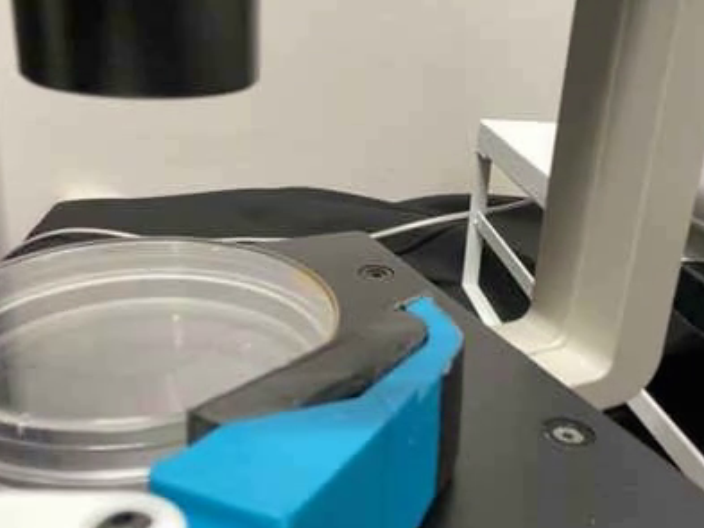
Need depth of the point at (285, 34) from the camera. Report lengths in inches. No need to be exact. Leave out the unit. 27
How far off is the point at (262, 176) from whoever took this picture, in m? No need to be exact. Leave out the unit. 0.74
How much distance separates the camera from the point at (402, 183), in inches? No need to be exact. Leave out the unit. 30
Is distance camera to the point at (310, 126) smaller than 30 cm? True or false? false
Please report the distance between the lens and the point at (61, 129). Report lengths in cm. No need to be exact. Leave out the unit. 68
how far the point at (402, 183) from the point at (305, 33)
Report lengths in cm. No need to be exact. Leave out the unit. 17
